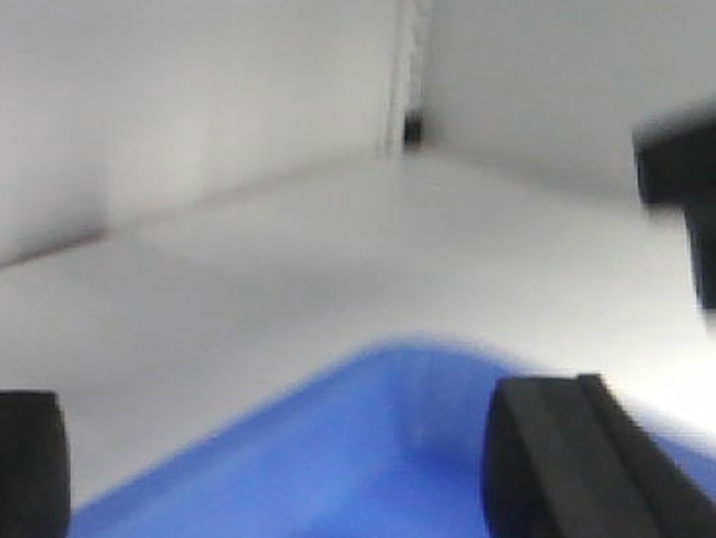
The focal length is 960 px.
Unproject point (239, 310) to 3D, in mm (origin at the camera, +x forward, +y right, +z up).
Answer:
(445, -55, -19)

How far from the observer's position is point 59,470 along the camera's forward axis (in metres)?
0.104

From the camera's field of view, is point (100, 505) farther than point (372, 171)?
No

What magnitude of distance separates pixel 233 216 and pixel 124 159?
76 millimetres

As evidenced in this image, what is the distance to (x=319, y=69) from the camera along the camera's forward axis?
2.033 feet

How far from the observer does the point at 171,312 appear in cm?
43.7

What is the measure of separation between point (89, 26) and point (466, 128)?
0.311m

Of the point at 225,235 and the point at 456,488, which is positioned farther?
the point at 225,235

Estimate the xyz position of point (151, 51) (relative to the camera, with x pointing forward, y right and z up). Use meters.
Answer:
(0.499, -0.109, 0.115)

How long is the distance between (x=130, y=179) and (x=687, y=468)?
1.049 ft

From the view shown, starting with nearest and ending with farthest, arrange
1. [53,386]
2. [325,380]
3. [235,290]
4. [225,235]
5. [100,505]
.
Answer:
[100,505] < [325,380] < [53,386] < [235,290] < [225,235]

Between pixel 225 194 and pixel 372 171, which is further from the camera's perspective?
pixel 372 171

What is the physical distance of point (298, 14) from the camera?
1.917ft

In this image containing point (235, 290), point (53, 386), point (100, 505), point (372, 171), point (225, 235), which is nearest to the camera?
point (100, 505)

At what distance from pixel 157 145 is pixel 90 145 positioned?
4.6cm

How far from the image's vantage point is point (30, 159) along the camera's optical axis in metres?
0.461

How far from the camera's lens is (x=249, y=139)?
58.4 centimetres

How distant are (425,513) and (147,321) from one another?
162mm

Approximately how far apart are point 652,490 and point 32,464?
0.058 m

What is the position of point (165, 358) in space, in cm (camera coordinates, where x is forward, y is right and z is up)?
(39.6, -7.9, -3.7)

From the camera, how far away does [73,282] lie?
0.450 meters

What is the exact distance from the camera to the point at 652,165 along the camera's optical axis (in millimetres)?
260

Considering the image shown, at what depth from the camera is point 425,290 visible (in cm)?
49.2
